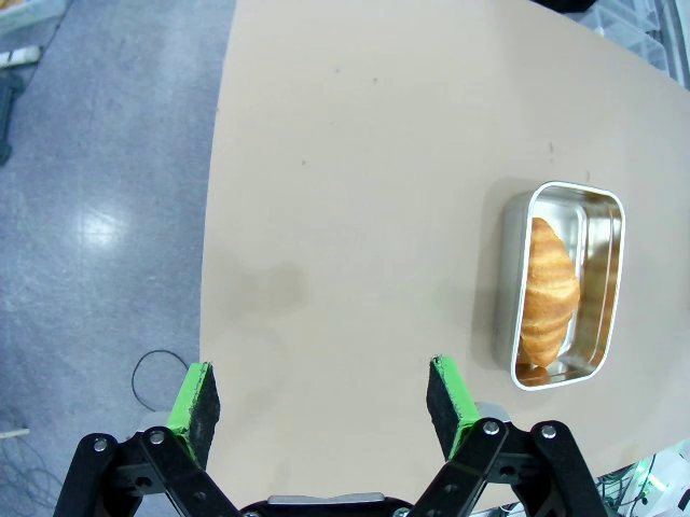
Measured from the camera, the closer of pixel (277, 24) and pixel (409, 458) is pixel (277, 24).
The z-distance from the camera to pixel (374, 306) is 13.5 inches.
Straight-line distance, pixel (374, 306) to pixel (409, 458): 6.9 inches.
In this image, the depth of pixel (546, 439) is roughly 3.4 inches.
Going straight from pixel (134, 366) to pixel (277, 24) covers 49.1 inches.
